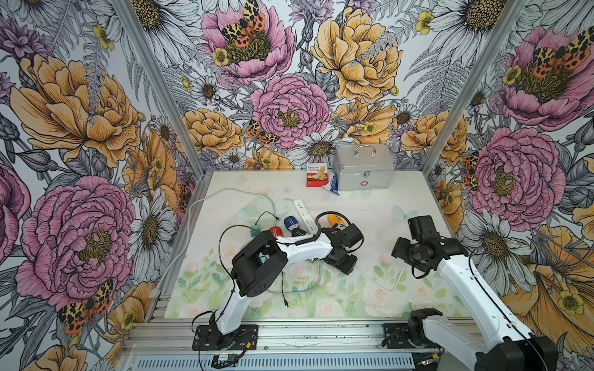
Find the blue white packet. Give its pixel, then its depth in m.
(332, 185), 1.121 m
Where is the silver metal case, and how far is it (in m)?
(359, 166), 1.062 m
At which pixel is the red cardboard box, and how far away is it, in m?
(317, 175), 1.171 m
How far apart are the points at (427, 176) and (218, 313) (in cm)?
117.0
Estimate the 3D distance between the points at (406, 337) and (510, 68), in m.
0.93
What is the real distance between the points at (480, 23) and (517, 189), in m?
0.56
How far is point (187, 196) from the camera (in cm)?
115.0
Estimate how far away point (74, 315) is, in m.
0.58
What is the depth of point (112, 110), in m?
0.69
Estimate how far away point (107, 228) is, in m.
0.68
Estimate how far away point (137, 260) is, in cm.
79.9
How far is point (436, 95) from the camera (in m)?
0.97
